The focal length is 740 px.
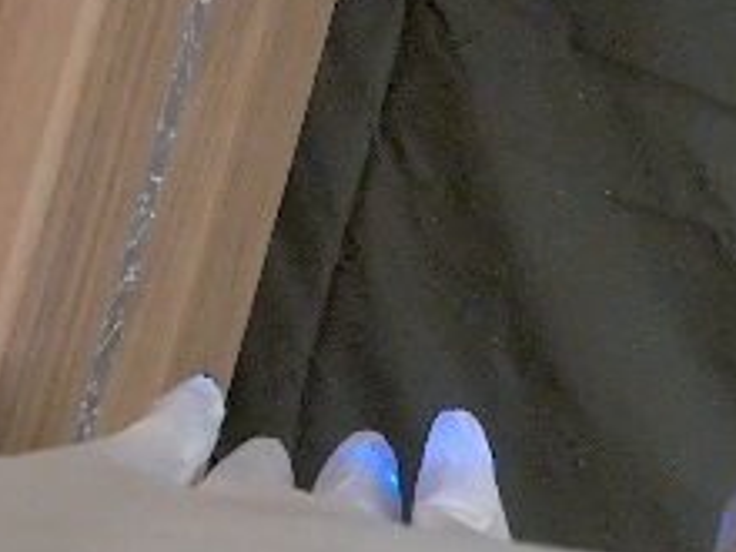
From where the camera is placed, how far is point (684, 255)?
56.2 centimetres

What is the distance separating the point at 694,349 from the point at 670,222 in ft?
0.299

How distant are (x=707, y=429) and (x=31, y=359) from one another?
0.484 m

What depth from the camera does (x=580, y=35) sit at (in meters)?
0.587

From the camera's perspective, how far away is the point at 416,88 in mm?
574

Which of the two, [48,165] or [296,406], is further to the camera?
[296,406]

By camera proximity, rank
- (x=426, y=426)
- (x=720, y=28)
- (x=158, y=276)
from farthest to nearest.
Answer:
(x=720, y=28) → (x=426, y=426) → (x=158, y=276)

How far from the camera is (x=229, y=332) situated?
0.489m

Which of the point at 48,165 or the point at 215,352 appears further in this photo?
the point at 215,352

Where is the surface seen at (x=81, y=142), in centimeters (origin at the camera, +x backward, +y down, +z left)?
(-22.8, -3.4, 8.2)

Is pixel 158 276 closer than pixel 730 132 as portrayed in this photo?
Yes

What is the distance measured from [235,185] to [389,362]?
0.604 feet

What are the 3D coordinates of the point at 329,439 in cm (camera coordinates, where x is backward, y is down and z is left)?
(-53.1, 11.2, 2.7)

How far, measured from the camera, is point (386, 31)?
579 mm

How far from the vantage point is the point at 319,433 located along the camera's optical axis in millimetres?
532

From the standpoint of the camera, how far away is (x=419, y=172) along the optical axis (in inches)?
22.21

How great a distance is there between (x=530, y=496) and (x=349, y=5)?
0.361 metres

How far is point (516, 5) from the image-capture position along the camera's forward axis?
1.931 feet

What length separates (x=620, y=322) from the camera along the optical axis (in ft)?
1.808

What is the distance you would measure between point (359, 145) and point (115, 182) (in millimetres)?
321

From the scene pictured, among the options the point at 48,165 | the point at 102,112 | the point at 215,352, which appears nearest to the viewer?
the point at 48,165

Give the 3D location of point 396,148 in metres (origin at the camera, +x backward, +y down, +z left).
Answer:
(-0.566, -0.083, -0.023)

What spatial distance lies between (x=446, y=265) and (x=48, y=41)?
0.383m
